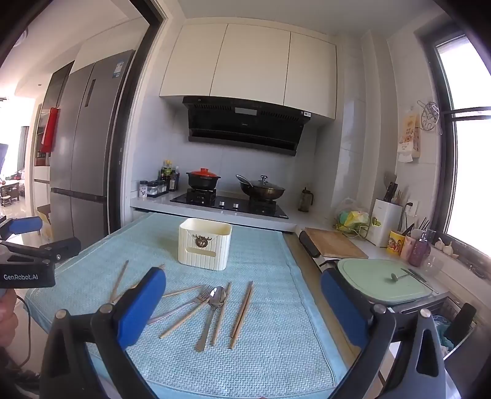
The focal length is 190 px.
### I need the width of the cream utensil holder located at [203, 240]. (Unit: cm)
15.9 centimetres

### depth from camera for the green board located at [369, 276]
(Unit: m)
0.476 metres

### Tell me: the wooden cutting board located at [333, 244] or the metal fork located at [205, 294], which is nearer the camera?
the metal fork

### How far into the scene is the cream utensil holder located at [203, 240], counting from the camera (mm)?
555 millimetres

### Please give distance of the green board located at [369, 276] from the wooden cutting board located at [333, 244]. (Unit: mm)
264 millimetres

